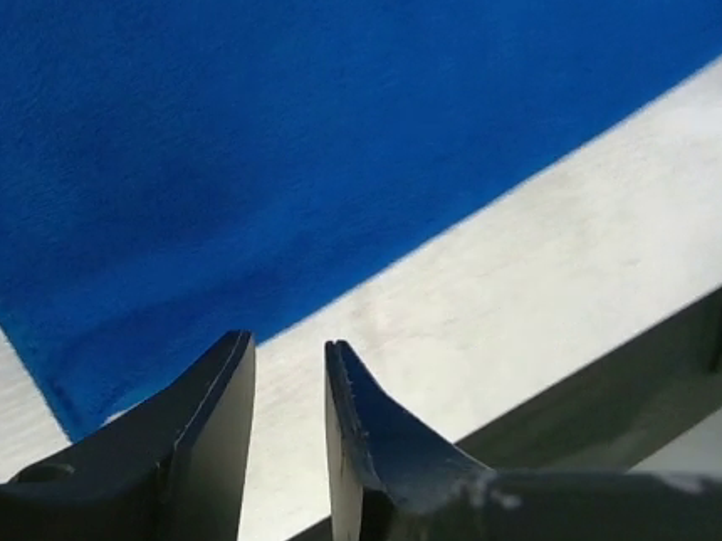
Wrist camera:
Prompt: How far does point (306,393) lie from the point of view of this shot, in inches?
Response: It's roughly 9.8 inches from the lens.

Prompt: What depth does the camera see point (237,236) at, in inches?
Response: I'd estimate 7.3 inches.

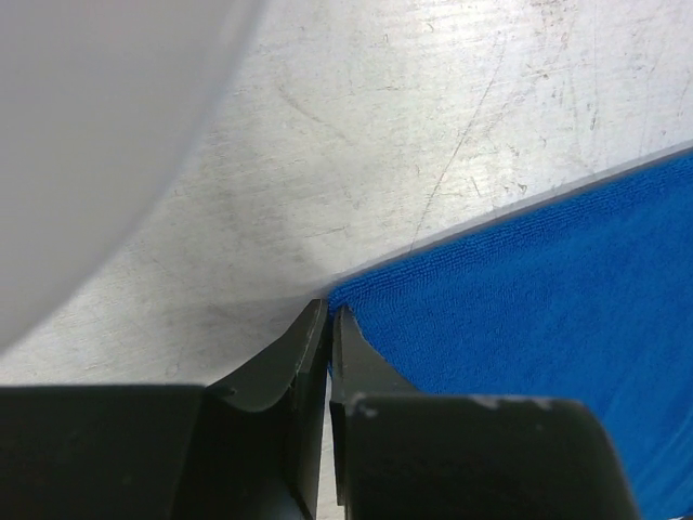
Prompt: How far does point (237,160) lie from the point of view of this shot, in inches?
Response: It's roughly 4.8 inches from the lens.

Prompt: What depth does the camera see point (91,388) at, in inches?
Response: I'd estimate 1.3 inches.

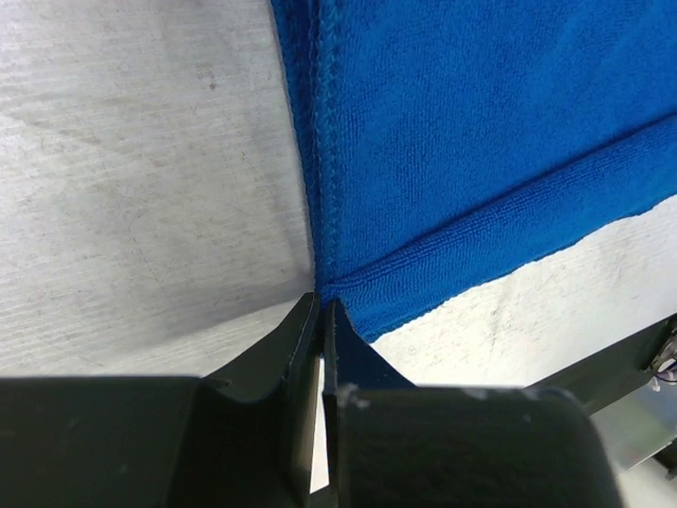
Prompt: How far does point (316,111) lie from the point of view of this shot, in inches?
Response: It's roughly 4.4 inches from the lens.

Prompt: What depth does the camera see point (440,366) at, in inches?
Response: I'd estimate 9.3 inches.

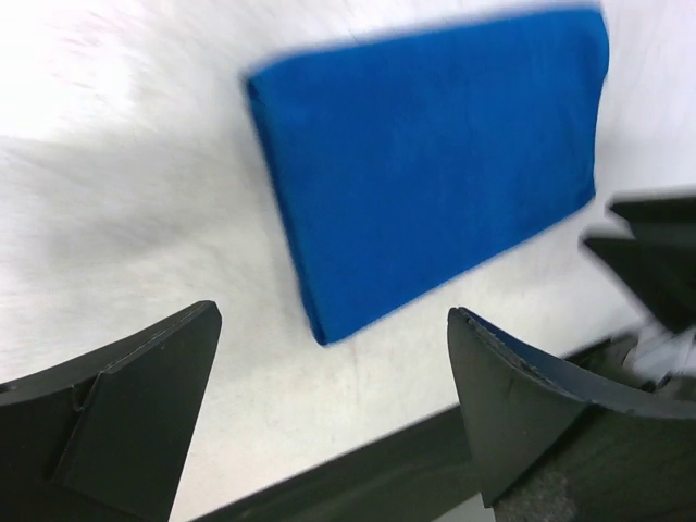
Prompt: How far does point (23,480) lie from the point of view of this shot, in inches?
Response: It's roughly 2.5 inches from the lens.

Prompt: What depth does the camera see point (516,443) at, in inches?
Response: I'd estimate 3.5 inches.

